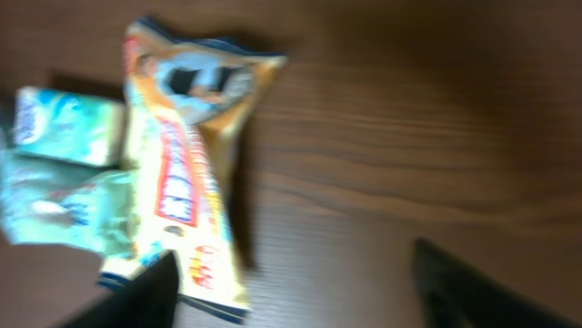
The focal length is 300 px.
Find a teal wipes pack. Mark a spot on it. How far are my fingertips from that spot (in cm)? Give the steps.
Where the fingertips would meet: pixel (287, 271), depth ≈ 9.5 cm
Teal wipes pack: pixel (69, 123), depth ≈ 23.1 cm
Ahead = object depth − fingertip depth = 23.1 − 9.5 = 13.6 cm
Right of the fingertips ≈ -17.3 cm
Down from the fingertips ≈ -6.6 cm
Distance = √(ahead² + right² + down²) = √(13.6² + (-17.3)² + (-6.6)²) = 23.0 cm
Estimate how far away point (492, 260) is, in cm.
26.4
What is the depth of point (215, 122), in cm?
22.0
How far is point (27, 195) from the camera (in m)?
0.23
